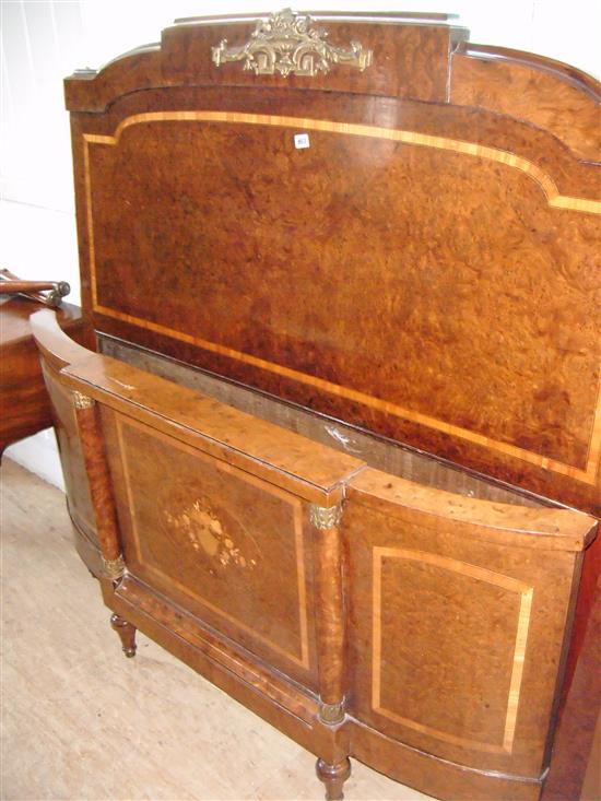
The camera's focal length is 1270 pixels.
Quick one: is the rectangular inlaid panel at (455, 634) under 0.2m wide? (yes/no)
No

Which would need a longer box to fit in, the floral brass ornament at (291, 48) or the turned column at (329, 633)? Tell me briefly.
The turned column is larger.

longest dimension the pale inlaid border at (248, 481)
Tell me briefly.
Maybe 0.63m.

